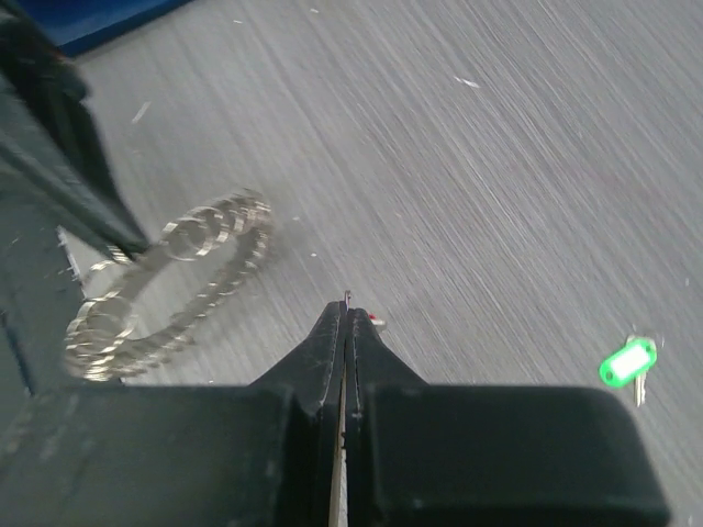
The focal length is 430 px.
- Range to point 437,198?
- ~0.364 m
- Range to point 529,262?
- ~0.353 m
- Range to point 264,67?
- ~0.387 m
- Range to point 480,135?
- ~0.380 m
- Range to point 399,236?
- ~0.354 m
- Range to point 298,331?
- ~0.333 m
